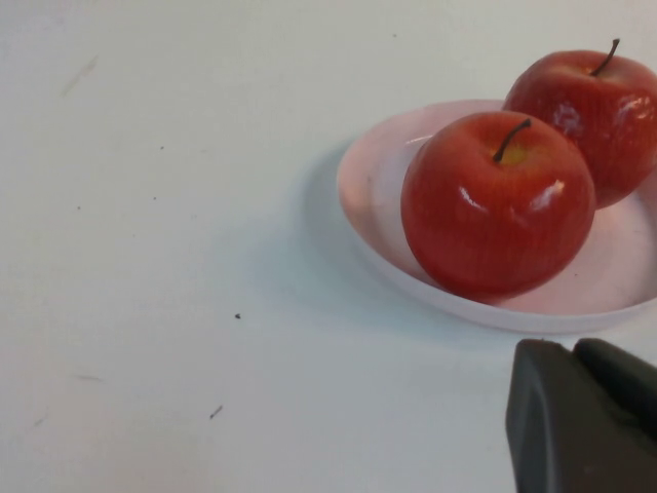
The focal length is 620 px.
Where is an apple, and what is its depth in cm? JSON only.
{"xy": [498, 192], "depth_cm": 23.6}
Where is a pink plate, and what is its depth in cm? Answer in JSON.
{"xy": [608, 285], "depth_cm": 29.3}
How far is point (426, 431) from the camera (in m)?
0.235
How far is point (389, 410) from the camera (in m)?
0.242
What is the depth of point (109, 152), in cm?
37.3
